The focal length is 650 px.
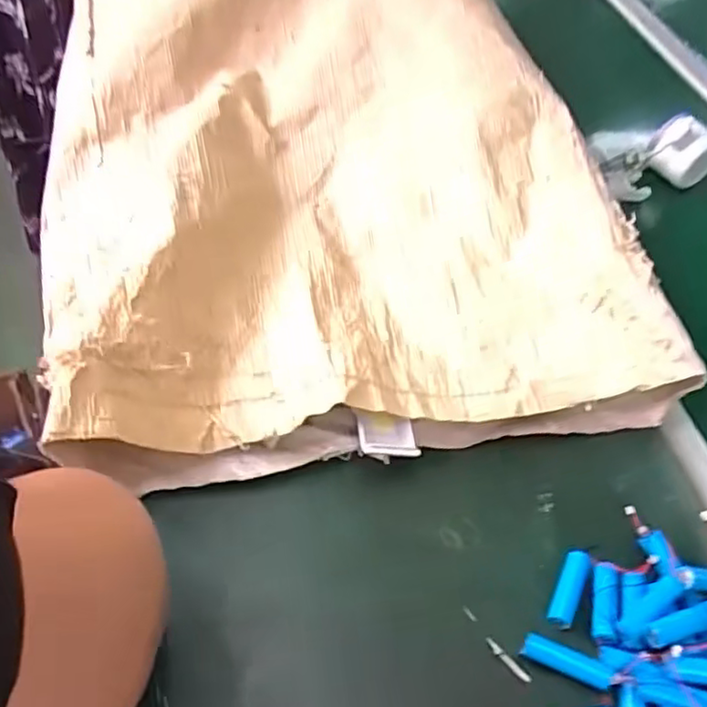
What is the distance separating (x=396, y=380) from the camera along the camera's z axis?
45.1 centimetres

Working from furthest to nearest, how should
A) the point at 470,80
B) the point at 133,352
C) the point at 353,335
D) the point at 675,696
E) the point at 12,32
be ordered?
the point at 12,32 → the point at 470,80 → the point at 353,335 → the point at 133,352 → the point at 675,696

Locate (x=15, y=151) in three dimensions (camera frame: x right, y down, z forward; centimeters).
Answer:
(-59.6, -35.0, 119.8)

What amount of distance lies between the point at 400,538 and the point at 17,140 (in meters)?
1.119

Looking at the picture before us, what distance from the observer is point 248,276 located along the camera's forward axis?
1.640 ft

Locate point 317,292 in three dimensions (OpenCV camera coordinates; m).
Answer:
(-0.026, -0.043, 0.492)

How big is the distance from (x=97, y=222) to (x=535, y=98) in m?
0.386

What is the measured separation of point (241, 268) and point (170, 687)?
29.0cm

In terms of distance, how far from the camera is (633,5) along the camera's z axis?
2432mm

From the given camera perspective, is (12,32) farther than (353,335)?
Yes

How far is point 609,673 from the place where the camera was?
362 mm

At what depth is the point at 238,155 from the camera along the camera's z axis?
567mm

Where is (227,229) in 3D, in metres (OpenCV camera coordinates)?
(-0.096, -0.093, 0.513)

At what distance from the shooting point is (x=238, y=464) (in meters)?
0.427

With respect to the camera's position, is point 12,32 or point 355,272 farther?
point 12,32

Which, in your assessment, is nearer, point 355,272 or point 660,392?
point 660,392

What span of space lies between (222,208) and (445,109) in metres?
0.217

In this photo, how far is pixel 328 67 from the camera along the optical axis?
63.8cm

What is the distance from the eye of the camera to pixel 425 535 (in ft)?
1.388

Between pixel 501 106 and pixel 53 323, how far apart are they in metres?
0.415

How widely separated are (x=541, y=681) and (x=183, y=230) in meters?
0.378

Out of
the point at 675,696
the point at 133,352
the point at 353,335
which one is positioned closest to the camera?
the point at 675,696

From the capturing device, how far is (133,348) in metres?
0.417
